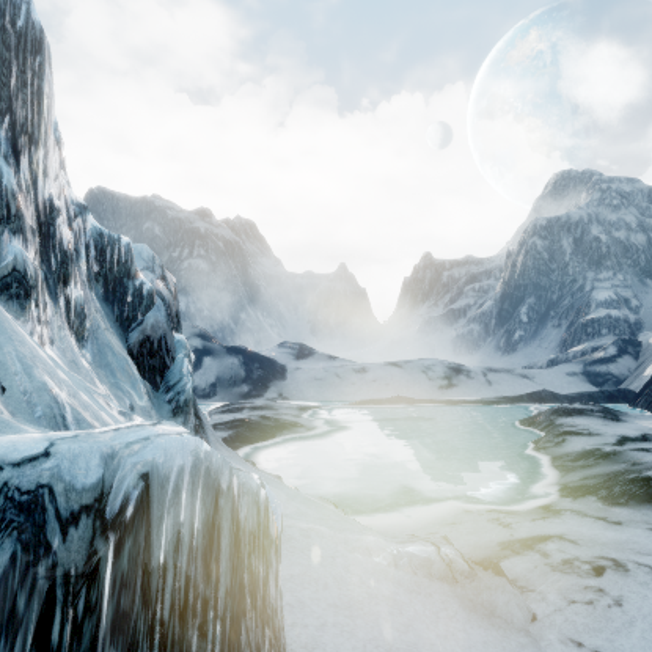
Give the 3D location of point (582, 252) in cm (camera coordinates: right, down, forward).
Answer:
(3426, -969, 6400)

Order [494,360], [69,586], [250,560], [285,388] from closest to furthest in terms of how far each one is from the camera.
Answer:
[69,586] < [250,560] < [285,388] < [494,360]

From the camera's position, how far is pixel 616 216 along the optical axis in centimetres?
6703

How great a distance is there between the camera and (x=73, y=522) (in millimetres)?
1702

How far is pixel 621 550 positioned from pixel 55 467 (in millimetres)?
8308

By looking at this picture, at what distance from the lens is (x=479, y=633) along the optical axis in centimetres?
463

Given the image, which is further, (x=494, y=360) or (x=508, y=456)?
(x=494, y=360)

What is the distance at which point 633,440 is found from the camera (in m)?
17.0

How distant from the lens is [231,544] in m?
2.32

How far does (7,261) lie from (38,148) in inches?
93.0

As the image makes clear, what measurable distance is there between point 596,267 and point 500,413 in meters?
42.2

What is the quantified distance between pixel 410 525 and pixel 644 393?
26194 millimetres

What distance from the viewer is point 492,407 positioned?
3096 centimetres

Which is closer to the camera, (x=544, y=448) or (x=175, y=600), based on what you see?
(x=175, y=600)

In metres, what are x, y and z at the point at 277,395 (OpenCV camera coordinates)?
(-3.28, 5.09, 36.45)

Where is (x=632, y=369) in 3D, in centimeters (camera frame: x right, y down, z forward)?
(2598, 378, 3964)

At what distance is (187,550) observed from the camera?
209 centimetres

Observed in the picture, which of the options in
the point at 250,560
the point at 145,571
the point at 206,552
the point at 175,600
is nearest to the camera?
the point at 145,571

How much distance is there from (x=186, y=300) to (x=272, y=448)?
65268 millimetres

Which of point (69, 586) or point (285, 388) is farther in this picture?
point (285, 388)

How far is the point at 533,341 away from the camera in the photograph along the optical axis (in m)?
59.6

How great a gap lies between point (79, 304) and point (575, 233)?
232 ft

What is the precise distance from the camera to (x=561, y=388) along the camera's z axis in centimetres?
3876
